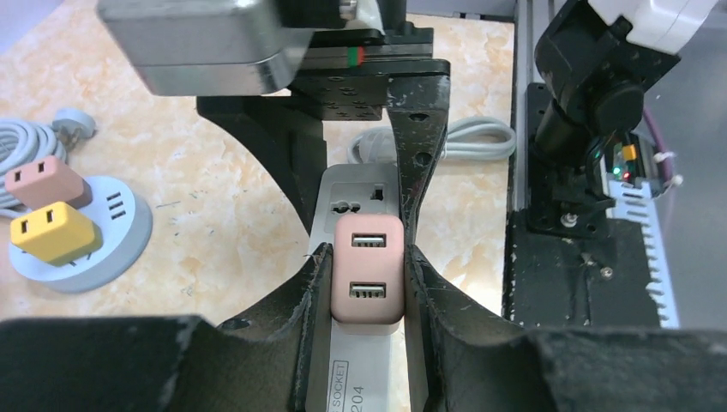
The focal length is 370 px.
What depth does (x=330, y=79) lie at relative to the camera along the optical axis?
13.6 centimetres

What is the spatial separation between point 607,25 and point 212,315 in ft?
1.214

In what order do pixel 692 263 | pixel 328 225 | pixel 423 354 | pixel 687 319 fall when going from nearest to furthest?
pixel 423 354 < pixel 328 225 < pixel 687 319 < pixel 692 263

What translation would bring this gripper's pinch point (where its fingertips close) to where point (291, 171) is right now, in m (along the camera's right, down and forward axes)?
(-0.039, -0.037, 0.037)

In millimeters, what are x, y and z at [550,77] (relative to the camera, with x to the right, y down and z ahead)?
(145, -103, 295)

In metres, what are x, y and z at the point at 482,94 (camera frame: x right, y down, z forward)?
(0.134, -0.133, 0.441)

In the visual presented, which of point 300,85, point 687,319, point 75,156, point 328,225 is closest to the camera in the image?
point 300,85

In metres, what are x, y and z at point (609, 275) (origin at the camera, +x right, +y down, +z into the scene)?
(0.201, 0.058, 0.306)

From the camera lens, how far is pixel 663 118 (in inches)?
15.93

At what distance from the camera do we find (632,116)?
0.919ft

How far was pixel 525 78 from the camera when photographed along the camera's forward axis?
1.487ft

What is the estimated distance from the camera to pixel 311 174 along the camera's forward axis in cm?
21.0

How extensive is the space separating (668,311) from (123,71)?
658 millimetres

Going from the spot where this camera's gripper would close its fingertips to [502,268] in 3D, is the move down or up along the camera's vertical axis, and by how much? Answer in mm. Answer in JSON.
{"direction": "down", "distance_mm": 35}

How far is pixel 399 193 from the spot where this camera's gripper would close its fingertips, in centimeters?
5.9

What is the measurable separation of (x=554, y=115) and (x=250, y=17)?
1.058 ft

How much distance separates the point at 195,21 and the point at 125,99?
0.477m

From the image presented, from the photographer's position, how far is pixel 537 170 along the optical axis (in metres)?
0.366

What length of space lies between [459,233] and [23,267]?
378 mm

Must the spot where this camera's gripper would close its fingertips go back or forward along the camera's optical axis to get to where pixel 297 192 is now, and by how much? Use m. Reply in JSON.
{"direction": "forward", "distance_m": 0.048}

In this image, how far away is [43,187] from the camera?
30.5 cm

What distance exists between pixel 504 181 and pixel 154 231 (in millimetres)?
349

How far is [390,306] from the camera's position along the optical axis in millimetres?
125

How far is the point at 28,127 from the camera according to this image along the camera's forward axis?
0.383m

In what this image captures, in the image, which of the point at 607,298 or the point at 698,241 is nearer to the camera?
the point at 607,298

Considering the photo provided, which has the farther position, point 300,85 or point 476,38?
point 476,38

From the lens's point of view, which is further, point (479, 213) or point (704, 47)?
point (704, 47)
